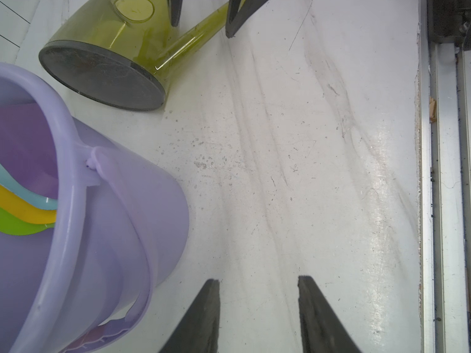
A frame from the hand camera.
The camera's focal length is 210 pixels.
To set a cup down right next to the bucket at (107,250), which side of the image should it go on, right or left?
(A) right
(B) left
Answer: B
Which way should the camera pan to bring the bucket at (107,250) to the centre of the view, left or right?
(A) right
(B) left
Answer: B
